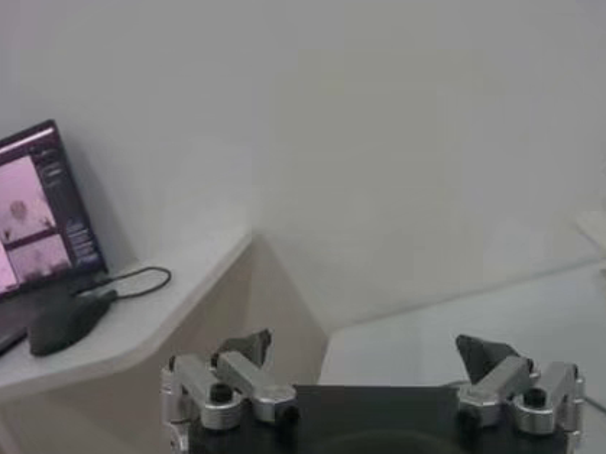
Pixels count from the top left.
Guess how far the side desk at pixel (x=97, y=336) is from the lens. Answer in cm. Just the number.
51.8
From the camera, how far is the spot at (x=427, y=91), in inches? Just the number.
25.7
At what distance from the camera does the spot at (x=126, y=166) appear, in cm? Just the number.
78.9
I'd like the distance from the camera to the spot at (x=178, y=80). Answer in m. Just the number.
0.733
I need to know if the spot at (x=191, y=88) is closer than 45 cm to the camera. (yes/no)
no
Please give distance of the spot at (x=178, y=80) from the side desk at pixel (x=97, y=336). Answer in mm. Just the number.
398
